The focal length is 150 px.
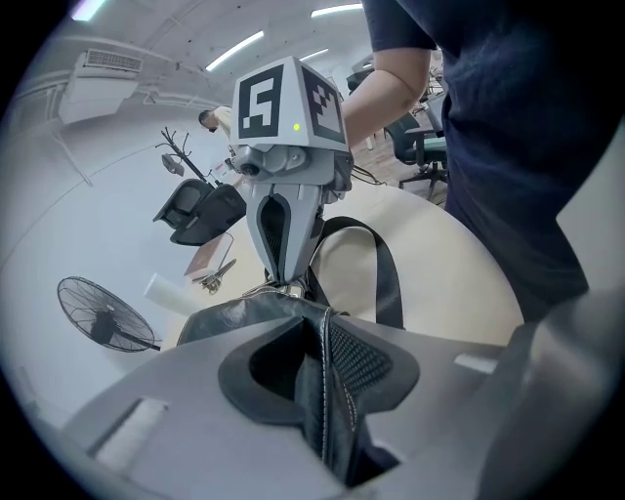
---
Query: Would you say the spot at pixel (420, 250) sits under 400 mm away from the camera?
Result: yes
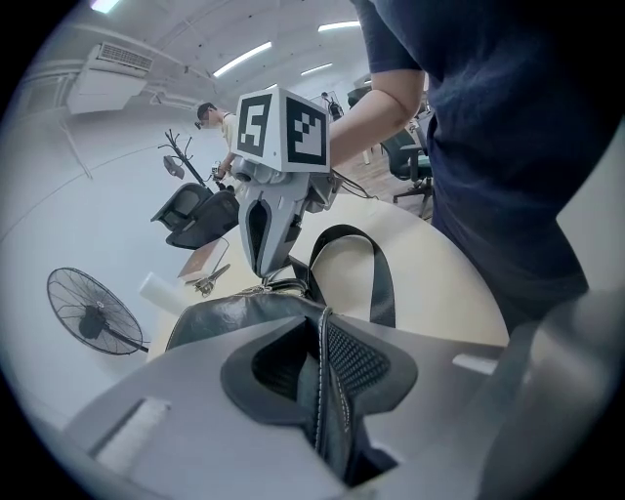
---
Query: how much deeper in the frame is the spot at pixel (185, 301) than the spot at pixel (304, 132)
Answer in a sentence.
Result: The spot at pixel (185, 301) sits 294 mm further back.
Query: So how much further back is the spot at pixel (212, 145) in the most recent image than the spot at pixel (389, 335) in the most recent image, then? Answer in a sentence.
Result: I'd say 2508 mm.
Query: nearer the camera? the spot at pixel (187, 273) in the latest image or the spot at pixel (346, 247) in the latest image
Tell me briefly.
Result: Closer: the spot at pixel (346, 247) in the latest image
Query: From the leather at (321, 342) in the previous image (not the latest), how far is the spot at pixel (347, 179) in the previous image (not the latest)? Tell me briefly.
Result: Looks like 147 mm.
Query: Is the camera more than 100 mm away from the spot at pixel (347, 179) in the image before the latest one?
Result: yes
